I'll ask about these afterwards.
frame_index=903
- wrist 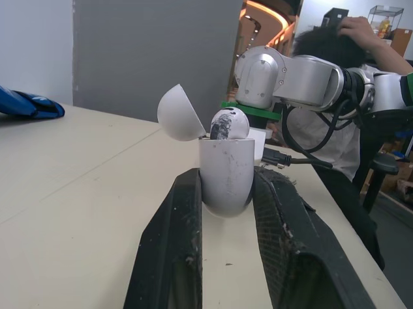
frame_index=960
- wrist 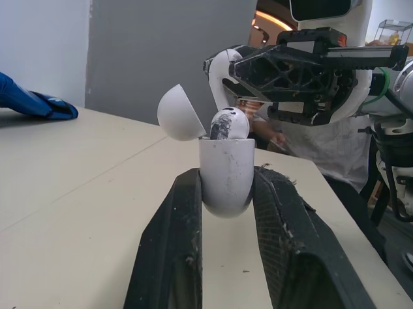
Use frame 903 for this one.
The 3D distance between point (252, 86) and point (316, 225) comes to 246 mm.
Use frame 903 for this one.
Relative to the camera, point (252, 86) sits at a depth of 290 mm.
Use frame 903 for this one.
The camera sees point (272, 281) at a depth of 70 mm.
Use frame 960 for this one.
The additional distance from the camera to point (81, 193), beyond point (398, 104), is 100 mm.
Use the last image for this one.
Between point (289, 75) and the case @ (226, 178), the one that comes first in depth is the case @ (226, 178).
